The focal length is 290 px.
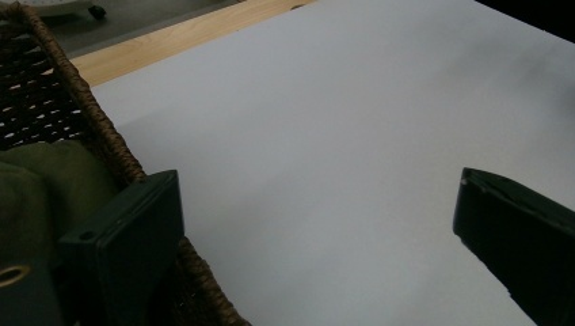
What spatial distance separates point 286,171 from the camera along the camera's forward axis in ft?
0.879

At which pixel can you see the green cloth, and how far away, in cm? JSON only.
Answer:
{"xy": [48, 184], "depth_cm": 17.1}

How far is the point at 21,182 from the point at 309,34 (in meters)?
0.363

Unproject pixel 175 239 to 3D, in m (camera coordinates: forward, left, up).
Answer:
(0.085, 0.032, -0.022)

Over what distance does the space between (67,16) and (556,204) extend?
1.932 metres

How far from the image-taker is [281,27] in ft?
1.364

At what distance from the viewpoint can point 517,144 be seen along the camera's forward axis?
31.1cm

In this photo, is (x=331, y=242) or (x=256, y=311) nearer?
(x=256, y=311)

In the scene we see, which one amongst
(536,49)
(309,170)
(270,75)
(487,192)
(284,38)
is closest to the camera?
(487,192)

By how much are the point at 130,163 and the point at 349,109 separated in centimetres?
25.1

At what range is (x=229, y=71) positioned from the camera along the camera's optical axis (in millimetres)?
349

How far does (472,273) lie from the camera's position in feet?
0.731

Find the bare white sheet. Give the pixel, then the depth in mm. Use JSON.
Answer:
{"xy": [339, 148], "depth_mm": 289}

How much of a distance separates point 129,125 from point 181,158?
69 millimetres

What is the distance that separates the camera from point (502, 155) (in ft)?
0.983

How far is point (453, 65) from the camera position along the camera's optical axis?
0.391m

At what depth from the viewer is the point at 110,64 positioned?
36.8 centimetres

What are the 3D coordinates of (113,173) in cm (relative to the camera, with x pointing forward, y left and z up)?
(18.7, 11.1, -0.7)

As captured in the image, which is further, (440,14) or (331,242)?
(440,14)
